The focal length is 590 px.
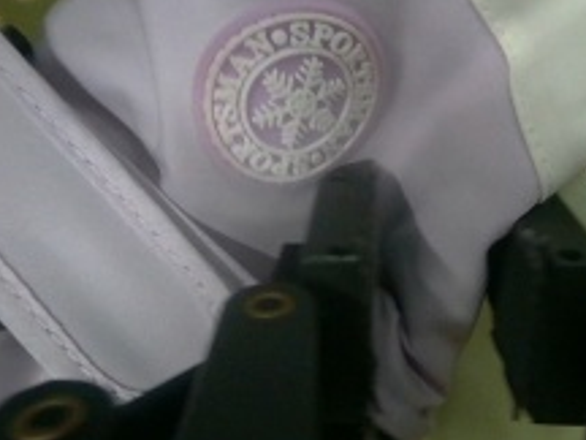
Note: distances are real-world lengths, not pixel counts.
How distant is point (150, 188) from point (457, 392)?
0.09 m

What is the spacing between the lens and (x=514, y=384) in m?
0.08

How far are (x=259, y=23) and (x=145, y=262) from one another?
0.04 m

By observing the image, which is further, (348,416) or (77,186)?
(77,186)

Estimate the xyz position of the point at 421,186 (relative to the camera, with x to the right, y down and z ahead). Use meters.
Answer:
(0.020, -0.005, 0.087)

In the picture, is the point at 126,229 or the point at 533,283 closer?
the point at 533,283

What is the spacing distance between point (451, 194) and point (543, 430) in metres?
0.08

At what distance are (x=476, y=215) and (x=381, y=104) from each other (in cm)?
2.2

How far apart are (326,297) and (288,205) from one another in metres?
0.02

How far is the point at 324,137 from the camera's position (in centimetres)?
8.7

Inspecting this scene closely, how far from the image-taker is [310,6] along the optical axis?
0.259 ft

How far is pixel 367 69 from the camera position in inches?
3.28

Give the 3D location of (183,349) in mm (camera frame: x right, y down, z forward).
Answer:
(-14, 17, 82)

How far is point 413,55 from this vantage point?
0.08 metres

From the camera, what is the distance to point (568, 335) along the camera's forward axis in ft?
0.24

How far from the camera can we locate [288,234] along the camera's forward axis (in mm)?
92

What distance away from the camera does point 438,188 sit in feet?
0.28

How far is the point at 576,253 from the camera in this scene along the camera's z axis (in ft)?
0.24

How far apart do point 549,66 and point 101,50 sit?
0.06 metres

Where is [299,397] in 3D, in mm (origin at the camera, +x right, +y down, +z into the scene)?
(1, 16, 55)

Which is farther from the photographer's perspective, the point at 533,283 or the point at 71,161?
the point at 71,161
